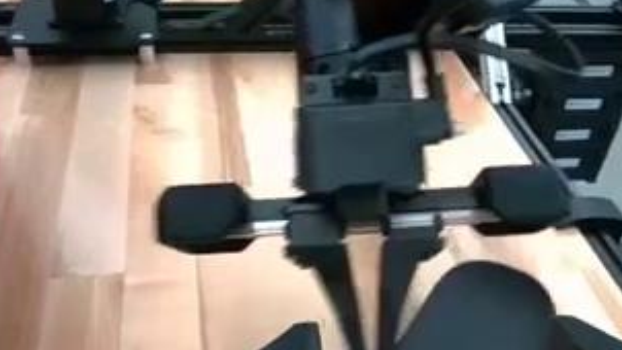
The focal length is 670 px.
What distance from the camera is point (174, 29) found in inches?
26.54

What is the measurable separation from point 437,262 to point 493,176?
15.6 centimetres

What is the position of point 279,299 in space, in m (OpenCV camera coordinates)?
(-0.019, 0.079, 0.419)

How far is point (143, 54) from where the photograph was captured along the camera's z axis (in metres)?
0.654

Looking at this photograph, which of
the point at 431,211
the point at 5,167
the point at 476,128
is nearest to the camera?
the point at 431,211

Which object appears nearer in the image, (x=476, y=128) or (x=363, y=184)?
(x=363, y=184)

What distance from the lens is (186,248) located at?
31.6 centimetres

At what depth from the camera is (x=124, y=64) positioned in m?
0.654

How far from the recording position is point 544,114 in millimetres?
790

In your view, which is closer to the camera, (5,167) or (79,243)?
(79,243)

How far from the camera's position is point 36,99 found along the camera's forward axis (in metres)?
0.594

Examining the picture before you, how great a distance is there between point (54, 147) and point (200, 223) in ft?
0.892

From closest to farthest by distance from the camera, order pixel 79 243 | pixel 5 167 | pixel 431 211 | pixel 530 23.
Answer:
1. pixel 431 211
2. pixel 79 243
3. pixel 5 167
4. pixel 530 23

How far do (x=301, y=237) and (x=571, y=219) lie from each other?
26.4 cm

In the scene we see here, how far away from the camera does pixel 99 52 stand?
65.2cm

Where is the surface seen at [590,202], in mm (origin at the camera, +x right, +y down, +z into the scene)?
(218, 21, 500)

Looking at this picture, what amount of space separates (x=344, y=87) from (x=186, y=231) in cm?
9.9

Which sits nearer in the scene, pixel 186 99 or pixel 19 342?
pixel 19 342

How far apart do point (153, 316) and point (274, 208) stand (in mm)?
127

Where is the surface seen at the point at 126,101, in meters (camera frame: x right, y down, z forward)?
(-0.156, -0.061, 0.599)

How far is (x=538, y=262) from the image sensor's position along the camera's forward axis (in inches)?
17.92

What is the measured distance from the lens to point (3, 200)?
19.15 inches

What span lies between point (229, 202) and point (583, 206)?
30.4 cm
